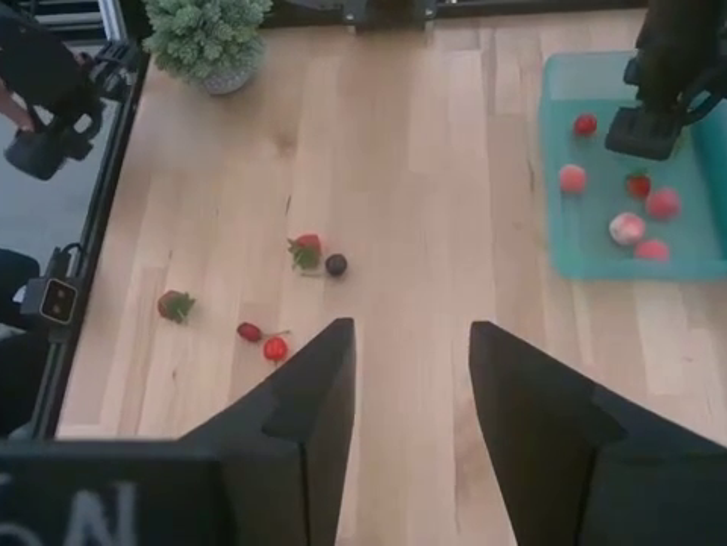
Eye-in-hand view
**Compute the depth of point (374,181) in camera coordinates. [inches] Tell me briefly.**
In camera coordinates, point (374,181) has a depth of 23.2 in.

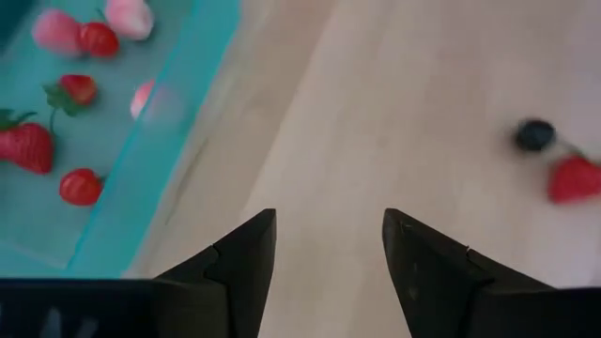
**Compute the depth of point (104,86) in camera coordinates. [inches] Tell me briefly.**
In camera coordinates, point (104,86) has a depth of 9.4 in.

